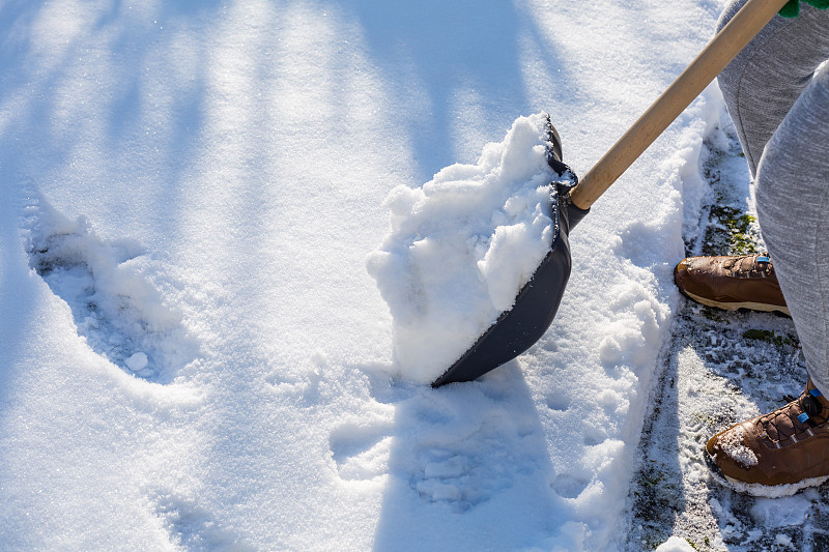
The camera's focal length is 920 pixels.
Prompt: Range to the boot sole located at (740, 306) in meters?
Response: ~1.48 metres

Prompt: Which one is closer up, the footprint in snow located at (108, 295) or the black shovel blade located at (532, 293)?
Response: the black shovel blade

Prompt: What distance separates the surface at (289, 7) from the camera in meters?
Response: ~1.90 metres

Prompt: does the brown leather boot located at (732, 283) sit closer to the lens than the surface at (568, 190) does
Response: no

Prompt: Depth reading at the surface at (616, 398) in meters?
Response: ~1.30 metres

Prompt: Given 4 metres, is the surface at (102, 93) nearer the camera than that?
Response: yes

